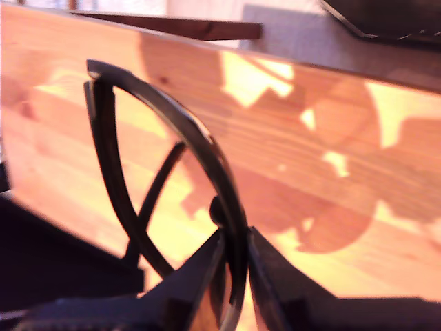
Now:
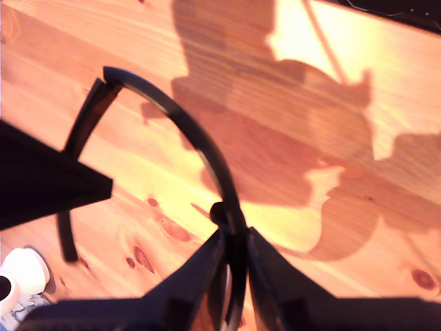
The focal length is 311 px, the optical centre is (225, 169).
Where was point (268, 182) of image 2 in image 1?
[305, 242]
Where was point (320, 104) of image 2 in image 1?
[350, 167]
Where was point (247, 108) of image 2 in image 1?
[275, 173]
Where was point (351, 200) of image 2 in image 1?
[394, 258]
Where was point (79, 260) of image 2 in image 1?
hidden
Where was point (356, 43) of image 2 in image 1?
[379, 111]
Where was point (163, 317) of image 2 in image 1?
on the gripper
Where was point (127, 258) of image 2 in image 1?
hidden
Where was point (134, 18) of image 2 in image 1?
hidden
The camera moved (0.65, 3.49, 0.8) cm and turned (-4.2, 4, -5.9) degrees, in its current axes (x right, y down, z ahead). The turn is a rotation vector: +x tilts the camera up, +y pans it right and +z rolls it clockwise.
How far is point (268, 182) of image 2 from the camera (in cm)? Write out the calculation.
In image 1: (305, 242)
Lens distortion: small
With the camera's turn undone = (305, 242) rotated by (4.2, -4, 5.9) degrees = (275, 224)
Shift in y = 224 - 182 = 42 px
Pixels from centre = 224 - 169 = 55 px
Depth = (focal length · move down - pixels from centre · move ahead) / shift = (311 · 3.49 - 55 · 0.8) / 42 = (1085.39 - 44) / 42 = 1041.39 / 42 = 24.8 cm
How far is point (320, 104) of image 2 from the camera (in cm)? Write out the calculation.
In image 1: (350, 167)
Lens distortion: small
With the camera's turn undone = (350, 167) rotated by (4.2, -4, 5.9) degrees = (326, 156)
Shift in y = 156 - 104 = 52 px
Pixels from centre = 156 - 169 = -13 px
Depth = (focal length · move down - pixels from centre · move ahead) / shift = (311 · 3.49 - (-13) · 0.8) / 52 = (1085.39 - (-10.4)) / 52 = 1095.79 / 52 = 21.1 cm
